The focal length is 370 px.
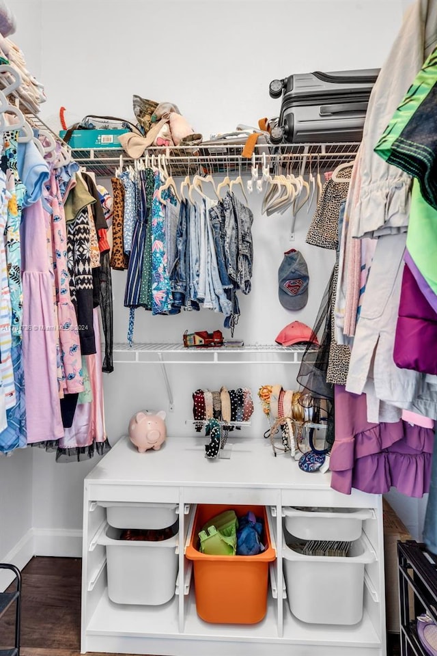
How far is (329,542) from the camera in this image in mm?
1665

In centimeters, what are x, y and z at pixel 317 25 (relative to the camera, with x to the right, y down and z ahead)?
(54, -164, 203)

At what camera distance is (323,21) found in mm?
2029

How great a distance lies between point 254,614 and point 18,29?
116 inches

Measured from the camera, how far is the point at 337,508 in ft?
5.17

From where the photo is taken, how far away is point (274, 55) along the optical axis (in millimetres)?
2043

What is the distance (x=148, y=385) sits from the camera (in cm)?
211

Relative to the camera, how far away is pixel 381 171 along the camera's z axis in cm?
84

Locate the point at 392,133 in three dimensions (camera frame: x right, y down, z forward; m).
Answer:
(0.29, -0.32, 0.61)

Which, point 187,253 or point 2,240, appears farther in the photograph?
point 187,253

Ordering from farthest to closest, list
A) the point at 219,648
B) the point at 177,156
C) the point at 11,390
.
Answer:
1. the point at 177,156
2. the point at 219,648
3. the point at 11,390

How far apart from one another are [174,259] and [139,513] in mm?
1118

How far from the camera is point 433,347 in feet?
2.34

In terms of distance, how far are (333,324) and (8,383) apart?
109 centimetres

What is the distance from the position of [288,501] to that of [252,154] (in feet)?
4.98

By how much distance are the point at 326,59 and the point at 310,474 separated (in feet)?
7.02

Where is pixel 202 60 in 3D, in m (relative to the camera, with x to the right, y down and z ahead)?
(-0.09, -1.49, 2.07)

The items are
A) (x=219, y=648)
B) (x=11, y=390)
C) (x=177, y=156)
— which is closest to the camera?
(x=11, y=390)

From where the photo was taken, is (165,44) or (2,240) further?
(165,44)

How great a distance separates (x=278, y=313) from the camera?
206 cm

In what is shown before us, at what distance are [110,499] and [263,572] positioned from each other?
2.25 ft

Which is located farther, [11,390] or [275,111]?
[275,111]

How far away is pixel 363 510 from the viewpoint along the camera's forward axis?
1521mm
